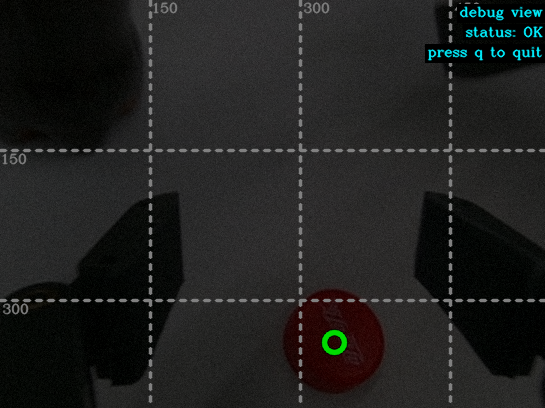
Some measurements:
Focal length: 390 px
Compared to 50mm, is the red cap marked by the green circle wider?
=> Nope.
